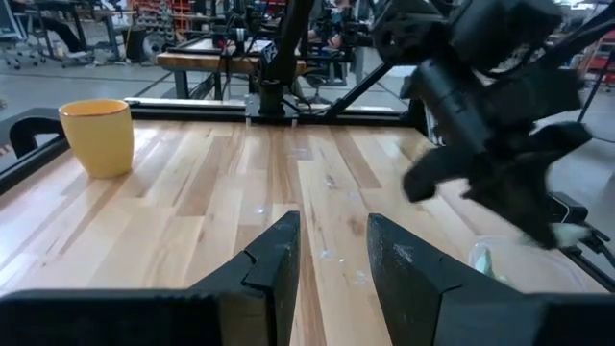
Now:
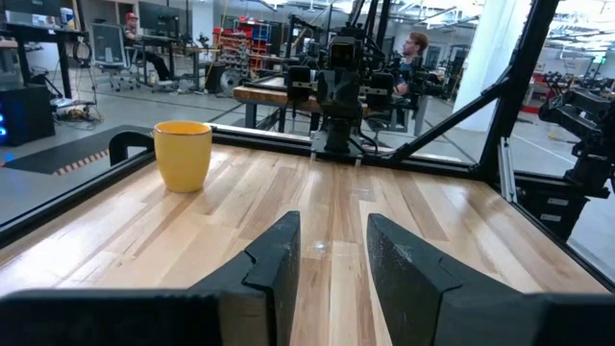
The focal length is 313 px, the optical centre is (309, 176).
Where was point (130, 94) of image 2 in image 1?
[34, 71]
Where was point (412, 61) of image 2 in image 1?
[342, 11]
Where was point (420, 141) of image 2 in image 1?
[352, 95]
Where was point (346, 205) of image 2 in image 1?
[284, 167]
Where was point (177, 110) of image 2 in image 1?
[98, 85]
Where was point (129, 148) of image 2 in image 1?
[37, 136]
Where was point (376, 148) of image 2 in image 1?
[310, 106]
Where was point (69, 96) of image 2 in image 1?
out of view
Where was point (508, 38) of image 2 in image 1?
out of view
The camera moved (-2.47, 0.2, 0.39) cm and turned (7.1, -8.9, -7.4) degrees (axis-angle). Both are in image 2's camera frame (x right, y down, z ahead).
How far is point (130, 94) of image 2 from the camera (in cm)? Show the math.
In image 1: (34, 71)
Lens distortion: small
Corrected for the turn = (34, 71) rotated by (-7.1, 8.9, 7.4) degrees = (129, 95)
Parallax in x = 129 - 130 = -1 px, too small to triangulate
Estimated depth ≈ 481.5 cm
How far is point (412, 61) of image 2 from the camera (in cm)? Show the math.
In image 1: (342, 11)
Lens distortion: small
Corrected for the turn = (342, 11) rotated by (-7.1, 8.9, 7.4) degrees = (407, 62)
Parallax in x = 407 - 412 = -5 px, too small to triangulate
Estimated depth ≈ 229.1 cm
